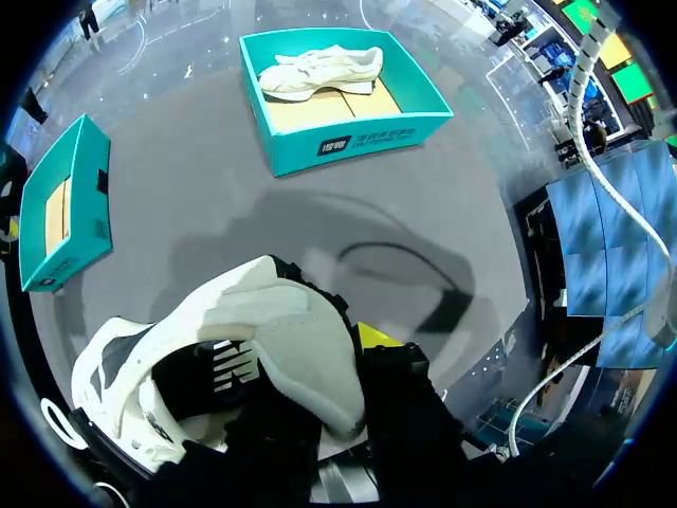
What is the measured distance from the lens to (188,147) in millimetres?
356

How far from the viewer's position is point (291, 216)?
1.314ft

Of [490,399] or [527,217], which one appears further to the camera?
[527,217]

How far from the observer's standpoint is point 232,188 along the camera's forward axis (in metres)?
0.38

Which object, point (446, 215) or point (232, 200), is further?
point (446, 215)

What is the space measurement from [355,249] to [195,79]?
597mm

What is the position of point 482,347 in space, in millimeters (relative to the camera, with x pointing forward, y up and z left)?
(495, -293, -404)

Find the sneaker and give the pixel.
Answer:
[244, 350]

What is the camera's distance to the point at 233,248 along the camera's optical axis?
1.197ft

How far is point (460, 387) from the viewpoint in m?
1.36

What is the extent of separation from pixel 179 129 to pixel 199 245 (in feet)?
0.90

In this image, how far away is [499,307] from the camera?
529mm

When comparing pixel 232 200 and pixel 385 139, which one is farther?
pixel 385 139

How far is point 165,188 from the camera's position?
1.102 feet

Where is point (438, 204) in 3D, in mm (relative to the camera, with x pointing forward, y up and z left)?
(496, 95, -234)

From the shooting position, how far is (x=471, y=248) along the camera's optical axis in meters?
0.51

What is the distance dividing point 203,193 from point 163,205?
93 mm

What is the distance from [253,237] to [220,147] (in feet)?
0.67
